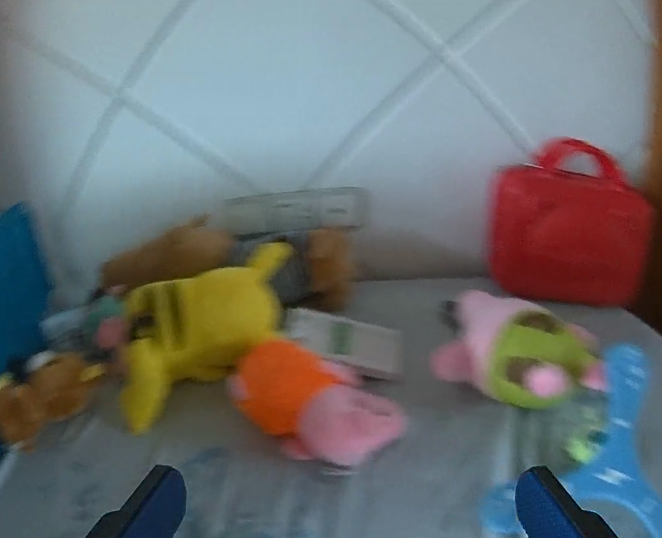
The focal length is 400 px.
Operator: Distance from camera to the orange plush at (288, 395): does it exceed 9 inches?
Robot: Yes
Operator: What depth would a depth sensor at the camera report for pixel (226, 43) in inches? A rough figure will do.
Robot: About 25 inches from the camera.
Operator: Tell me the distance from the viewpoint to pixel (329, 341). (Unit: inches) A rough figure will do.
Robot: The camera is 22 inches from pixel (329, 341).
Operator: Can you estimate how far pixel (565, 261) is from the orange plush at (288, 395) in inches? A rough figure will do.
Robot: About 20 inches.
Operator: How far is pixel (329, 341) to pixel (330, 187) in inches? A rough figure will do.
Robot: Somewhere around 13 inches.
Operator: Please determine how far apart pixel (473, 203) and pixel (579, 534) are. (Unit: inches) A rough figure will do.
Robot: ~30 inches
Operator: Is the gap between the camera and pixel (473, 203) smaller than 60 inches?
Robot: Yes
